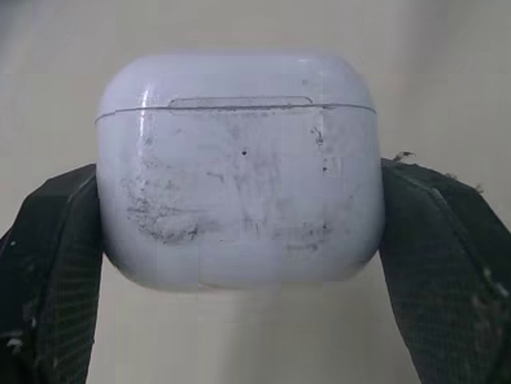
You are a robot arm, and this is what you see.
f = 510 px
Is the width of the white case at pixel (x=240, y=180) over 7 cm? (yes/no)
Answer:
No.
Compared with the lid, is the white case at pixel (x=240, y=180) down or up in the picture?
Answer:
Down.
